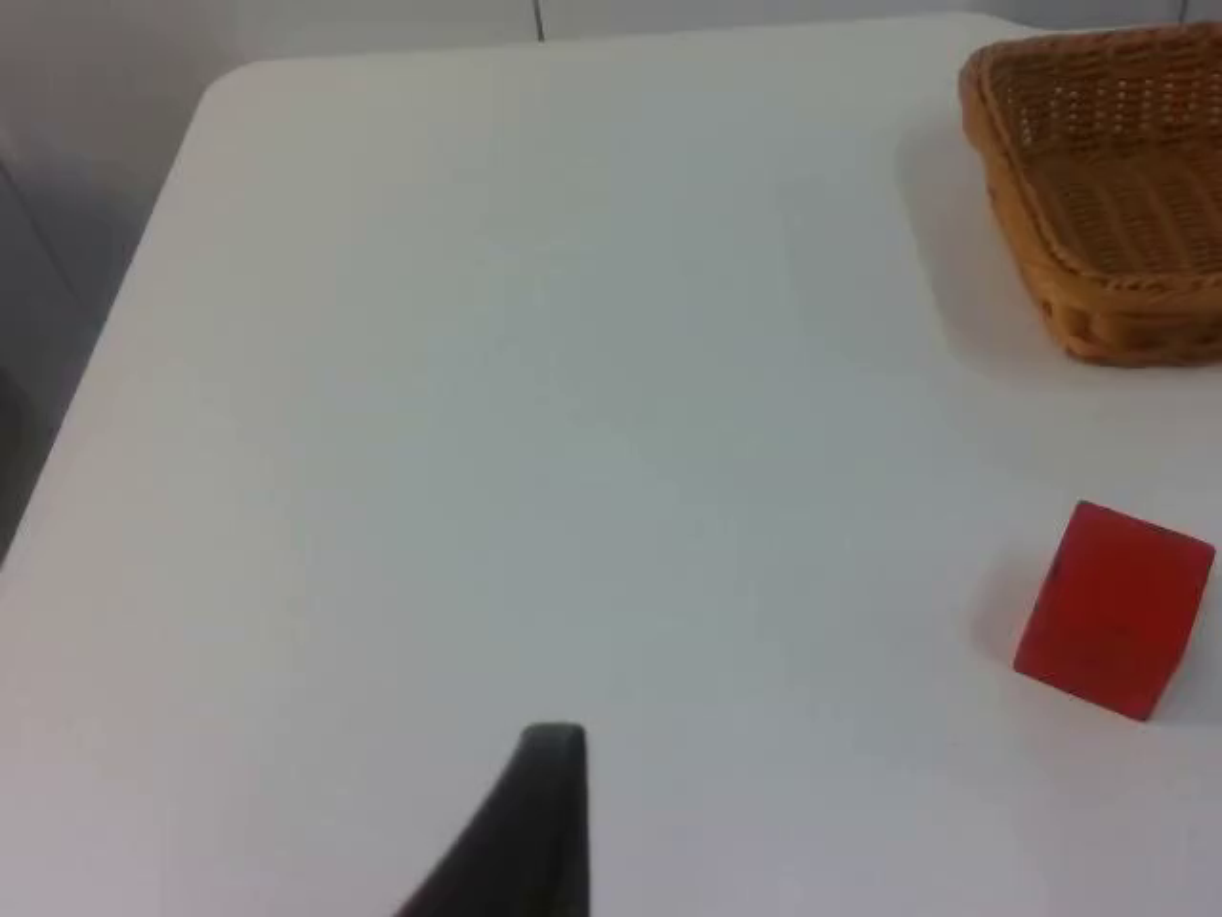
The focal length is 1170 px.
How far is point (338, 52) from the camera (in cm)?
75.5
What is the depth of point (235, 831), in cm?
42.1
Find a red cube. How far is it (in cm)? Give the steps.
Location: (1104, 639)
Edges: (1082, 698), (1150, 524)
Span in the image = √((1150 − 1082)² + (698 − 524)²) = 187 px
True span ≈ 6.7 cm
Depth = focal length × true span ÷ span in the image = 1170 × 6.7 ÷ 187 = 41.9 cm
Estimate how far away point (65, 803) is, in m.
0.433
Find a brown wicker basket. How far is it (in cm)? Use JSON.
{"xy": [1093, 128], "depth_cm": 60.2}
